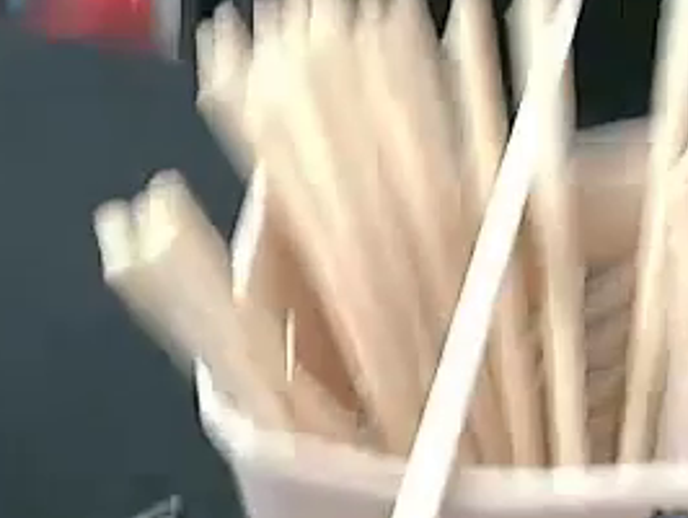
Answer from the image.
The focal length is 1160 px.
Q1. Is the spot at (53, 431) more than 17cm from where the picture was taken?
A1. yes

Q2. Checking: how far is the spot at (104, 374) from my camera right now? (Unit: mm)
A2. Maybe 374mm.

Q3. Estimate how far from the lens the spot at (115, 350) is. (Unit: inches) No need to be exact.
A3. 15in from the camera.

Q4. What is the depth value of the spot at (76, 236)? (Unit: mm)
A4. Somewhere near 423mm.

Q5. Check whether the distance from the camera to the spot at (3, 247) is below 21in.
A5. yes

